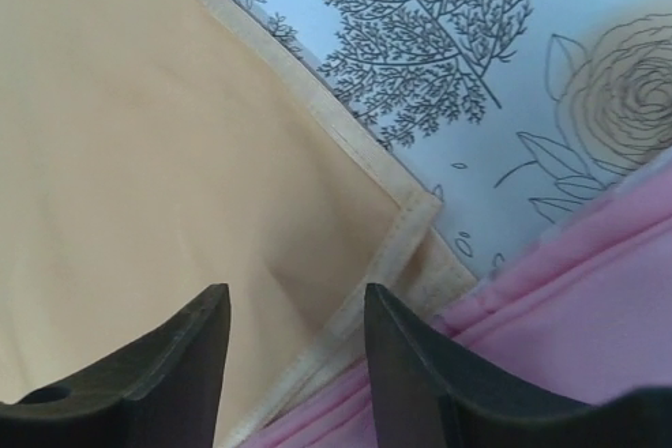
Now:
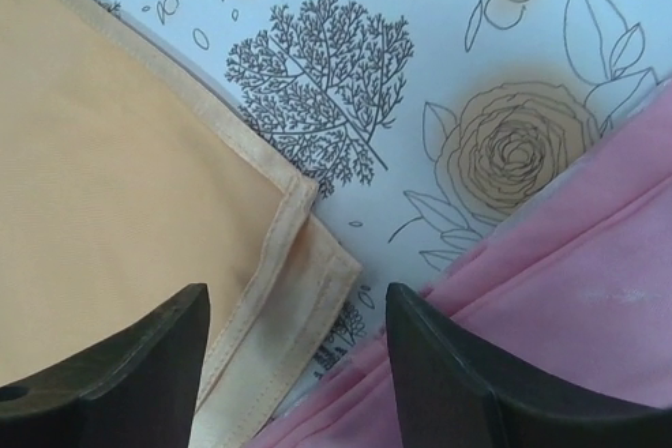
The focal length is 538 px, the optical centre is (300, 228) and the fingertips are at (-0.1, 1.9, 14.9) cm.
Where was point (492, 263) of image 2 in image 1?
[616, 218]
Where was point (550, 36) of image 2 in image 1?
out of view
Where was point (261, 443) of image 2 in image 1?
[338, 390]
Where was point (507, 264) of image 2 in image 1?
[634, 220]
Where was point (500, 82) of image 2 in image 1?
[645, 13]
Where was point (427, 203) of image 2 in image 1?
[543, 146]
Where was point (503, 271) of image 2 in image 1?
[629, 227]
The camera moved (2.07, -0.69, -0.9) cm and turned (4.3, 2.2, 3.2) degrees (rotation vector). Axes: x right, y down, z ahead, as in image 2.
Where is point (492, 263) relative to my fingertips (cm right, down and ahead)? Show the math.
Same point in image 1: (616, 218)
Lens distortion: small
With the camera's turn undone = (616, 218) rotated by (-4.3, -2.2, -3.2) degrees = (589, 241)
Parallax in x = 589 - 492 = 97 px
Pixels from centre = 589 - 300 = 289 px
Depth = (focal length * move right - pixels from centre * move ahead) / parallax = (538 * 2.07 - 289 * (-0.9)) / 97 = (1113.66 - (-260.1)) / 97 = 1373.76 / 97 = 14.2 cm
Right of the camera = (x - centre x) * depth / focal length = (492 - 300) * 14.2 / 538 = 5.1 cm
Down from the camera = (y - centre y) * depth / focal length = (263 - 228) * 14.2 / 538 = 0.9 cm
From the fingertips = (right, down, depth) - fingertips = (5.1, 0.9, 14.2) - (-0.1, 1.9, 14.9) = (5.2, -1.0, -0.7) cm
If I closed now, would that point be between the fingertips? no
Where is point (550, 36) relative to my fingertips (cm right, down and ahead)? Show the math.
Same point in image 1: out of view, so can't triangulate
Estimated depth ≈ 13.3 cm
Right of the camera = (x - centre x) * depth / focal length = (550 - 300) * 13.3 / 538 = 6.2 cm
Down from the camera = (y - centre y) * depth / focal length = (36 - 228) * 13.3 / 538 = -4.7 cm
From the fingertips = (right, down, depth) - fingertips = (6.2, -4.7, 13.3) - (-0.1, 1.9, 14.9) = (6.3, -6.6, -1.6) cm
If I closed now, would that point be between the fingertips? no
